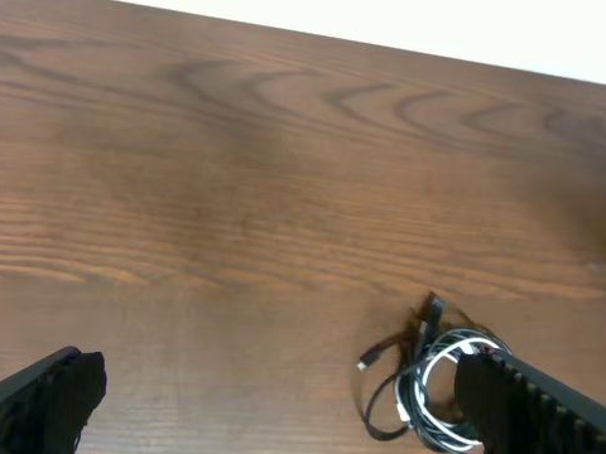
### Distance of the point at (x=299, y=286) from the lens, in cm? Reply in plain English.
The point at (x=299, y=286) sits 45 centimeters from the camera.

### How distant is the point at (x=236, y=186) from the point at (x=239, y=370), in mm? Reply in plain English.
Going straight from the point at (x=239, y=370) to the point at (x=236, y=186) covers 198 millimeters.

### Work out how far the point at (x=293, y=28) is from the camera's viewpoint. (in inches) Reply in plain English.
In camera coordinates, the point at (x=293, y=28) has a depth of 21 inches.

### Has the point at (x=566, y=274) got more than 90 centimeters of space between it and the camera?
No.

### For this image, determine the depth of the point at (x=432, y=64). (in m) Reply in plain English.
The camera sees the point at (x=432, y=64) at a depth of 0.60 meters.

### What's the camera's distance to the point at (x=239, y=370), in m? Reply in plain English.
The camera is separated from the point at (x=239, y=370) by 0.40 meters.

